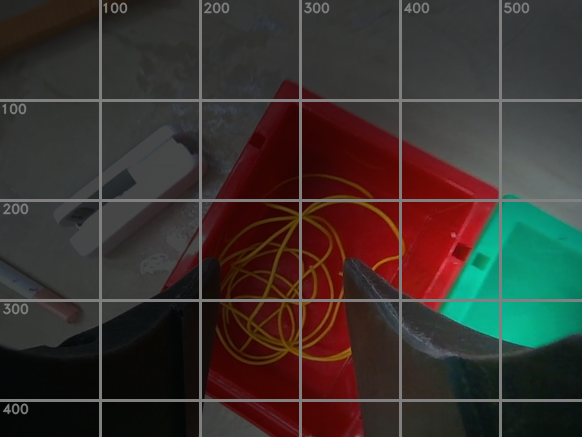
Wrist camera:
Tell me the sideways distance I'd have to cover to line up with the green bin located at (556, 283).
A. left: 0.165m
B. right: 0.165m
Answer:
B. right: 0.165m
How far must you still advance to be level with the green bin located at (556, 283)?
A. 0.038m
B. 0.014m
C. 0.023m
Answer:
A. 0.038m
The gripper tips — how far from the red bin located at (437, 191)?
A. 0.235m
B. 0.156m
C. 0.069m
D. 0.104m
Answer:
D. 0.104m
